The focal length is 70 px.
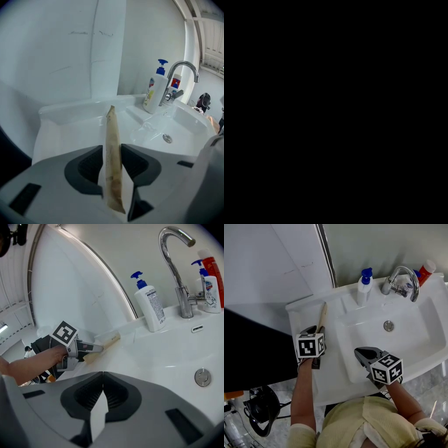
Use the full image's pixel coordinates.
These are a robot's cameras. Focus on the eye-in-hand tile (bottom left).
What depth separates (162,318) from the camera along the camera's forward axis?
0.19m

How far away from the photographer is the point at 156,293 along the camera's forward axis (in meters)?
0.17

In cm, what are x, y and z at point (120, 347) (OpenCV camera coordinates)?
(3.7, 4.8, 27.0)

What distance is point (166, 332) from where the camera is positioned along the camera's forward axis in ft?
0.61

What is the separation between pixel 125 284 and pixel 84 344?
42.5cm

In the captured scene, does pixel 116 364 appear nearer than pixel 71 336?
No

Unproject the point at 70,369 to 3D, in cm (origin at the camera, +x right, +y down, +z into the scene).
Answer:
(-13.4, 11.0, 17.9)

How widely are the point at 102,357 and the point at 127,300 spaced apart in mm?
405

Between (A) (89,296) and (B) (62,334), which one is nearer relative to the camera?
(B) (62,334)

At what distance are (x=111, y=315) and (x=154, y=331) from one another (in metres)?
0.23

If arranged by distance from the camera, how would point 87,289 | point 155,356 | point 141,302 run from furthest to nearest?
point 87,289 > point 155,356 > point 141,302

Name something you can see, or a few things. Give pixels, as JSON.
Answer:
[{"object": "packet", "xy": [109, 340]}]

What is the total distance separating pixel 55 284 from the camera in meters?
0.40

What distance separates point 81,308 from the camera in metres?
0.42

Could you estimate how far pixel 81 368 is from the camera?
24.6cm

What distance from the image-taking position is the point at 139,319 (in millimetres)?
291

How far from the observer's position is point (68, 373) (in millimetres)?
237

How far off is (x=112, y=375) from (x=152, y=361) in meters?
0.21
